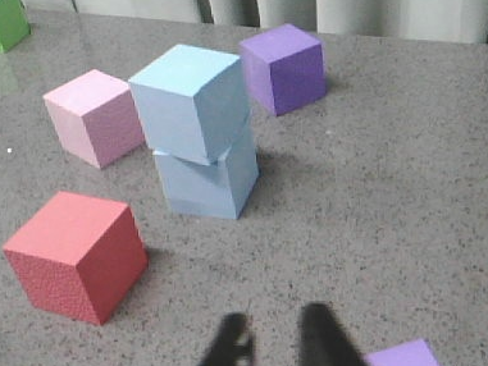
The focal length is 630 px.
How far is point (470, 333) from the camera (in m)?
0.395
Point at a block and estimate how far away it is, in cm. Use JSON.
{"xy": [76, 256], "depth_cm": 40.3}
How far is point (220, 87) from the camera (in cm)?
45.0
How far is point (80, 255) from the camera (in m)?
0.404
